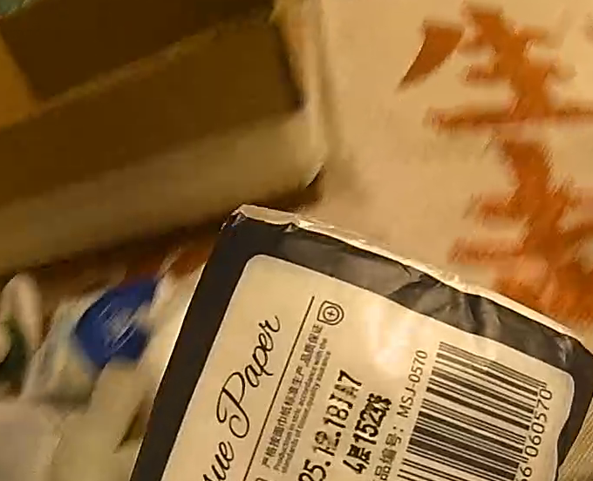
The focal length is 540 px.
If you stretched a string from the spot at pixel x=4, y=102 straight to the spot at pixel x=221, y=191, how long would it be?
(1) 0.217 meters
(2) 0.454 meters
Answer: (1)
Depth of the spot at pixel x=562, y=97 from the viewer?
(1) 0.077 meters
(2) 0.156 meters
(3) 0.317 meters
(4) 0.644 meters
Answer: (3)
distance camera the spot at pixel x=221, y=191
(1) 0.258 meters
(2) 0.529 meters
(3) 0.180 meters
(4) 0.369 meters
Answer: (1)
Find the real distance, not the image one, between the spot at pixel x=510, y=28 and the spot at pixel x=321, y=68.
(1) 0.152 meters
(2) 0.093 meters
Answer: (1)
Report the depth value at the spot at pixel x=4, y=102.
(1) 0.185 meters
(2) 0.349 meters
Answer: (2)
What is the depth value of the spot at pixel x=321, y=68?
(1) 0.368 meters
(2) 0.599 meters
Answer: (1)
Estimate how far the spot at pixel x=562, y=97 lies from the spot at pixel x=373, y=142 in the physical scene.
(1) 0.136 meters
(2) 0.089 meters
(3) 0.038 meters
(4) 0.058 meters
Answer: (1)
